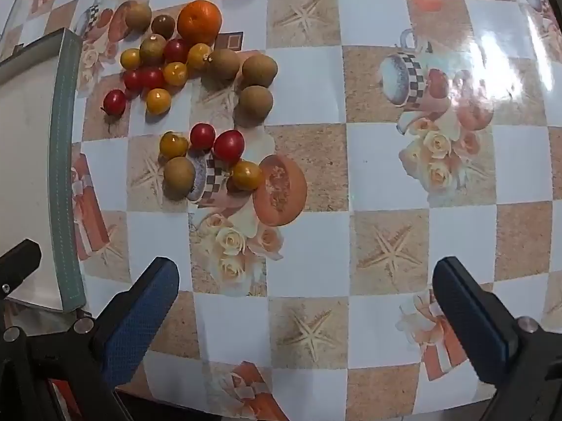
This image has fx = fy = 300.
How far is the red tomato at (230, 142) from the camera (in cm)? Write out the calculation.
Real size: about 2.4 cm
Edge pixels: (222, 160), (237, 130)
Size in pixels = sqrt((237 - 222)^2 + (160 - 130)^2) = 34 px
Distance from the camera = focal length * real size / size in pixels = 300 * 2.4 / 34 = 21.2 cm
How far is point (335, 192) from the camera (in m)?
0.223
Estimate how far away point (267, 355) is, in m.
0.215
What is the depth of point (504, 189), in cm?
21.1
